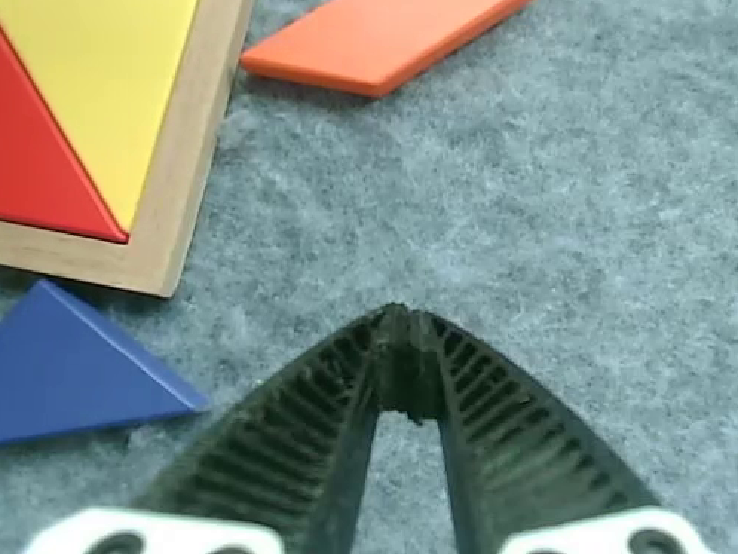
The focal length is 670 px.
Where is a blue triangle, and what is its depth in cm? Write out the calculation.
Location: (51, 361)
Edge pixels: (63, 290), (84, 430)
Span in the image = √((84 − 63)² + (430 − 290)²) = 142 px
Actual span ≈ 3.0 cm
Depth = focal length × actual span / span in the image = 670 × 3.0 / 142 = 14.2 cm
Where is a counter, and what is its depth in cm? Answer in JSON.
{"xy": [703, 213], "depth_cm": 16.4}
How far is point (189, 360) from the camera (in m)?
0.153
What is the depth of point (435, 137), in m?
0.166
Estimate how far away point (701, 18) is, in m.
0.175
